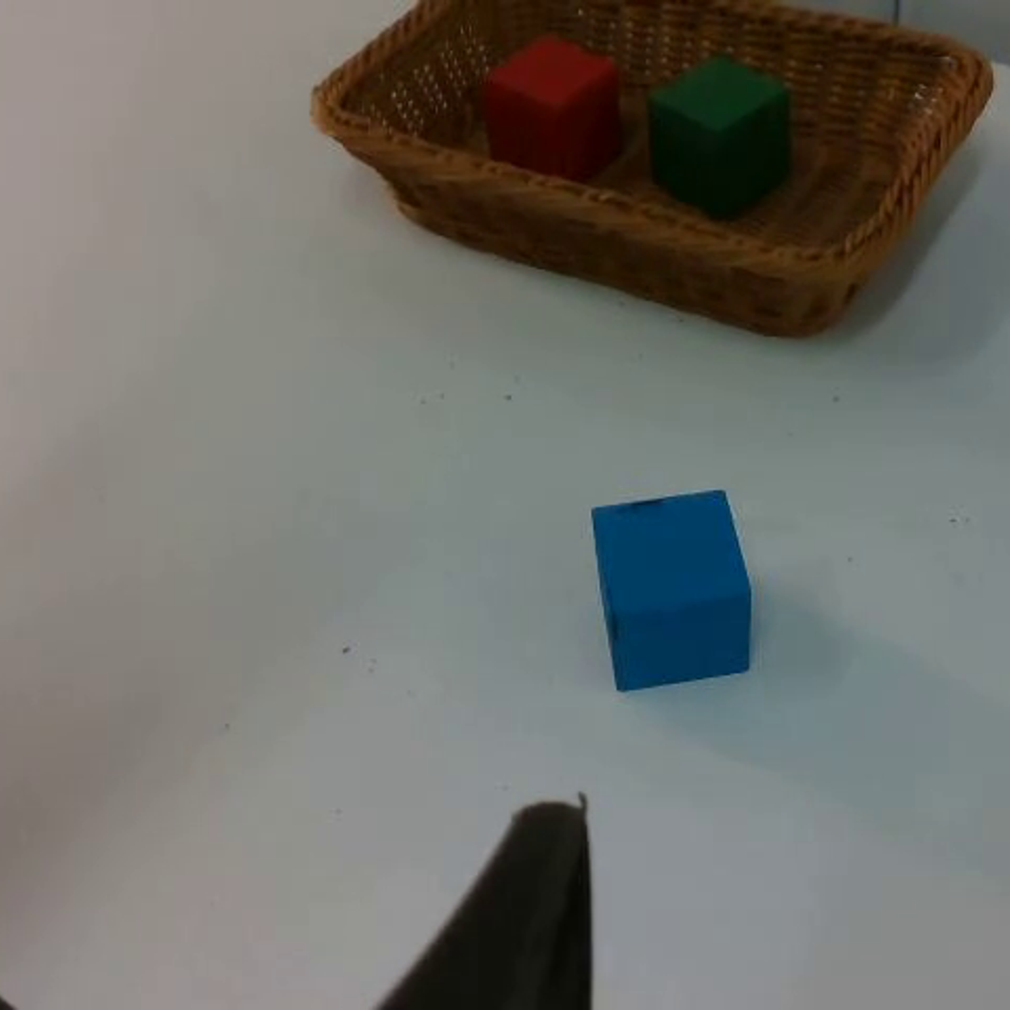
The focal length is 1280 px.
**How wide does the blue cube measure?**
Somewhere near 5.0cm.

**Of the two, the blue cube and the basket, which is closest to the camera?**
It looks like the blue cube is nearer.

